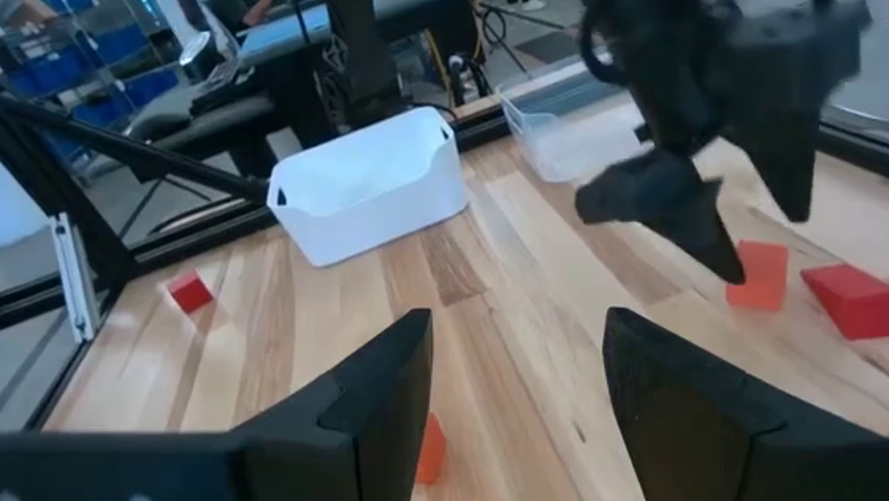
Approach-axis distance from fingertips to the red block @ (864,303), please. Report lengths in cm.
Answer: Close to 16.5 centimeters.
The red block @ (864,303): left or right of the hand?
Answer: That's right.
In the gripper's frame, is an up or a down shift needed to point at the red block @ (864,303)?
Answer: Shift down.
